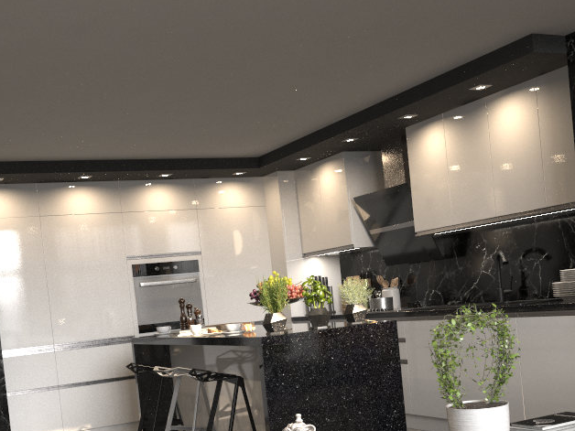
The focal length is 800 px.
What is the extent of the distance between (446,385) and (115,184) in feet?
16.5

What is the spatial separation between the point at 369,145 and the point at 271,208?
1365 mm

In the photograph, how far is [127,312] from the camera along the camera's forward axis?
714 centimetres

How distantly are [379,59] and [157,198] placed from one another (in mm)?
3243

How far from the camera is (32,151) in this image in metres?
6.13

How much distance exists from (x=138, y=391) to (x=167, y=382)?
246 mm

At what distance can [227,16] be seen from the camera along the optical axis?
3803 mm

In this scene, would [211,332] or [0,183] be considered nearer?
[211,332]

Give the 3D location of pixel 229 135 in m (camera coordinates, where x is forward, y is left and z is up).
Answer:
(6.40, 0.46, 0.61)

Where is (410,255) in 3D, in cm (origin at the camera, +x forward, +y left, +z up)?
(675, -102, -34)

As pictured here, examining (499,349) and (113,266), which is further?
(113,266)

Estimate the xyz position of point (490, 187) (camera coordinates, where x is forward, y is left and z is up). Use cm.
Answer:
(557, -136, 18)

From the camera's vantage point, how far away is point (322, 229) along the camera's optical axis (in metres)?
7.42

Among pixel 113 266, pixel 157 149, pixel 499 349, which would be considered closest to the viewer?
pixel 499 349

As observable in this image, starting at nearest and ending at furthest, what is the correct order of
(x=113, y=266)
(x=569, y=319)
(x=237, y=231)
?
1. (x=569, y=319)
2. (x=113, y=266)
3. (x=237, y=231)

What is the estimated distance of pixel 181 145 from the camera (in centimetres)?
658

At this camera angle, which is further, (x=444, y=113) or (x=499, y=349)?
(x=444, y=113)

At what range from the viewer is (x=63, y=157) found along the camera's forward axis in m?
6.50

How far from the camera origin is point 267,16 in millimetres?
3870

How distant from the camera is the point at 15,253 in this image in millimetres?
6737

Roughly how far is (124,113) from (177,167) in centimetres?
178

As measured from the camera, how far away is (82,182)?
712 centimetres

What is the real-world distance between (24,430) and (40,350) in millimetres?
703
